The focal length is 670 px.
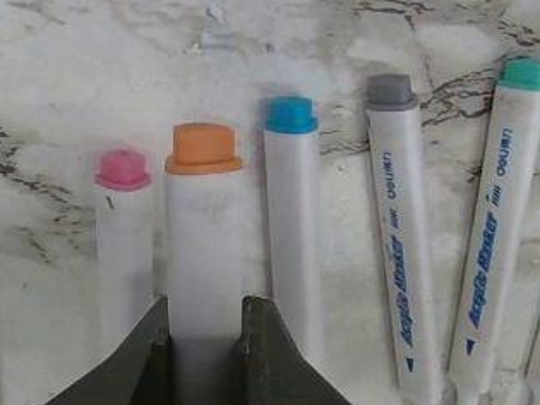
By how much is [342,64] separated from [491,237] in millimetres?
62

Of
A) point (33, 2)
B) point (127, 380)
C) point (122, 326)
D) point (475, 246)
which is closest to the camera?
point (127, 380)

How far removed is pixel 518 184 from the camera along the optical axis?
17.7 cm

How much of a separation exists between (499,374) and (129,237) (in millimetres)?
124

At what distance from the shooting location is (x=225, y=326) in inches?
4.39

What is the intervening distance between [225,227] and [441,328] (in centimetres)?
11.1

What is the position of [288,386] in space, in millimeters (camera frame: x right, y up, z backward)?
(3, -26, -93)

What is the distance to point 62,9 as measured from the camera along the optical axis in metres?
0.14

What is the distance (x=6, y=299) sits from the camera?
0.16 meters

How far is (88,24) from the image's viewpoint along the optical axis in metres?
0.15

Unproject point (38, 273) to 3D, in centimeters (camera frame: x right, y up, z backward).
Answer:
(-5.6, -1.7, -16.0)

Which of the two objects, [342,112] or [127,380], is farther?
[342,112]

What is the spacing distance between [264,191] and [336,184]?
1.9 centimetres

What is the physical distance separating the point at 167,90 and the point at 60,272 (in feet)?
0.17

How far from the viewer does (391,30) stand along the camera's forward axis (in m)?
0.17

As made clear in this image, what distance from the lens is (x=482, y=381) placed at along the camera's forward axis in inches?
7.59

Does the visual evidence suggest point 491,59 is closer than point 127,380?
No

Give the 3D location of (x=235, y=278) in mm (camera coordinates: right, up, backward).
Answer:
(-6, -13, -111)

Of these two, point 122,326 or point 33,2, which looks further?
point 122,326

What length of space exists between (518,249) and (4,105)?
0.14 meters

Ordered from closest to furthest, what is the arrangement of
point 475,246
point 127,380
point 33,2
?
point 127,380, point 33,2, point 475,246

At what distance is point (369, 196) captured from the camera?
17.8 cm

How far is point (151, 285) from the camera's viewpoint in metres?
0.17
